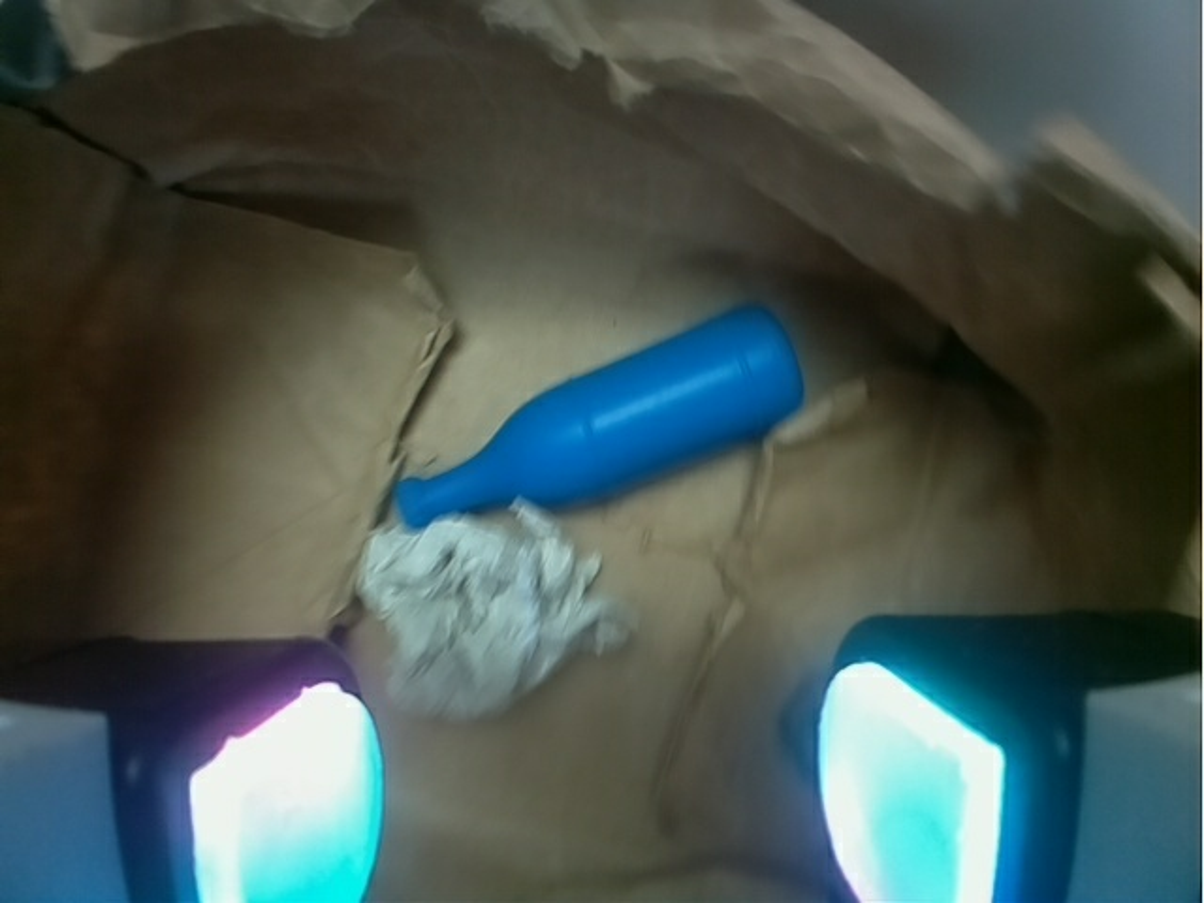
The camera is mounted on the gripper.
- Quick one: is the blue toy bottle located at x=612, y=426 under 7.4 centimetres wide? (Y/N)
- Y.
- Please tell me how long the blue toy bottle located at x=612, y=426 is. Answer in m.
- Around 0.110 metres long.
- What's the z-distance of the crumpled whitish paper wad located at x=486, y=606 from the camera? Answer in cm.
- 15.3 centimetres.
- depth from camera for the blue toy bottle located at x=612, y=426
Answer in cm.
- 15.8 centimetres or so.
